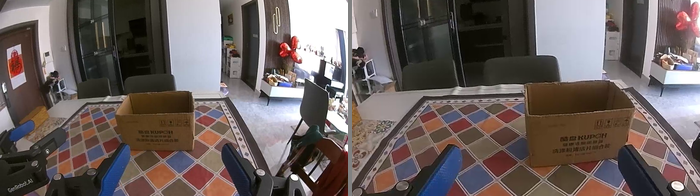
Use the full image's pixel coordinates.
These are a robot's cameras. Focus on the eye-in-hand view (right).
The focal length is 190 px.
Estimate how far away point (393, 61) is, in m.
1.539
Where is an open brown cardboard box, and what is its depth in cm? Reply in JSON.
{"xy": [577, 123], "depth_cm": 36.2}
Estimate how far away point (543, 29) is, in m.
1.482
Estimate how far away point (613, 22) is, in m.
3.570
